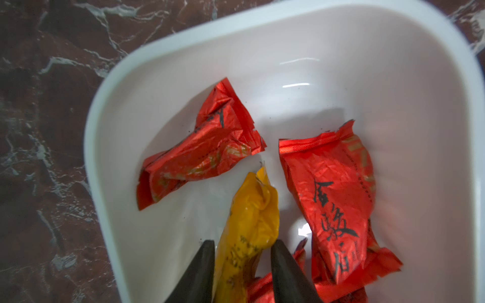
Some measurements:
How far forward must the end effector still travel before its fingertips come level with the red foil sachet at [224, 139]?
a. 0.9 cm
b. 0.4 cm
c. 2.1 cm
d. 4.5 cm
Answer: d
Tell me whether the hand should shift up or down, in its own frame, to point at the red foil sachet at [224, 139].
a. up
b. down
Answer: a
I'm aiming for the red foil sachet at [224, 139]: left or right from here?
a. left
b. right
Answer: a
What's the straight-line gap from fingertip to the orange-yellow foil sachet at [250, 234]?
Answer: 1.4 cm
